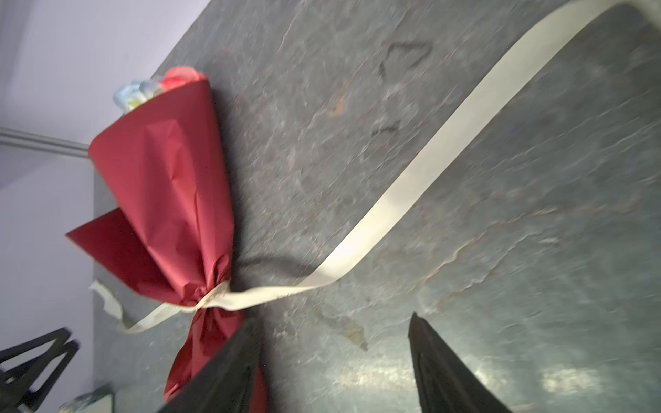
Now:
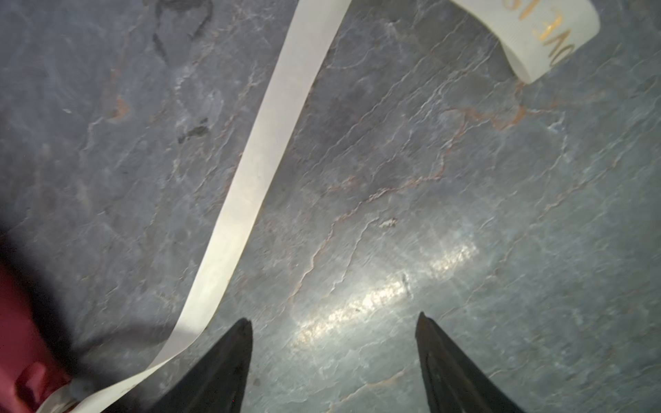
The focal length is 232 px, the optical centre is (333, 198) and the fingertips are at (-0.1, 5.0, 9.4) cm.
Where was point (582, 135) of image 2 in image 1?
out of view
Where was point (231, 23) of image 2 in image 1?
[442, 60]
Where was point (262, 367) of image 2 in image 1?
[374, 334]
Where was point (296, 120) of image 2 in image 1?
[477, 133]
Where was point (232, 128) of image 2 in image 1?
[418, 131]
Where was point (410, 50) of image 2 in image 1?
[617, 91]
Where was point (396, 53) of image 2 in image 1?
[599, 92]
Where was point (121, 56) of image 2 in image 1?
[353, 75]
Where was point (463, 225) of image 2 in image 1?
[653, 269]
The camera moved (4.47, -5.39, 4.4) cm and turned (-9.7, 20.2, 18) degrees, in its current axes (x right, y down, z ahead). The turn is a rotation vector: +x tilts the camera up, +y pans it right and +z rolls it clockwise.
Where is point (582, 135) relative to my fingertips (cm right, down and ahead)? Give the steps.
In image 1: out of view, so can't triangulate
Estimated depth ~ 12.3 cm
Right of the camera ~ 13.2 cm
Down from the camera ~ -3.1 cm
From the fingertips = (right, down, depth) - fingertips = (13.2, -3.1, 12.3) - (-0.1, 5.0, 9.4) = (13.3, -8.1, 2.9) cm
Would closing now pinch that exact spot? no
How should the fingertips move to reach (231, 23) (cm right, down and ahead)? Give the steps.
In image 1: (442, 60)
Lens distortion: small
Corrected for the turn = (442, 60) rotated by (9.7, -20.2, -18) degrees = (307, -4)
Shift in x = 307 - 231 = 76 px
Pixels from centre = 307 - 333 = -26 px
Depth = (focal length * move right - pixels from centre * move ahead) / shift = (232 * 4.47 - (-26) * 4.4) / 76 = (1037.04 - (-114.4)) / 76 = 1151.44 / 76 = 15.2 cm
Right of the camera ~ -6.7 cm
Down from the camera ~ -10.8 cm
From the fingertips = (right, down, depth) - fingertips = (-6.7, -10.8, 15.2) - (-0.1, 5.0, 9.4) = (-6.6, -15.8, 5.8) cm
Would closing now pinch that exact spot? no
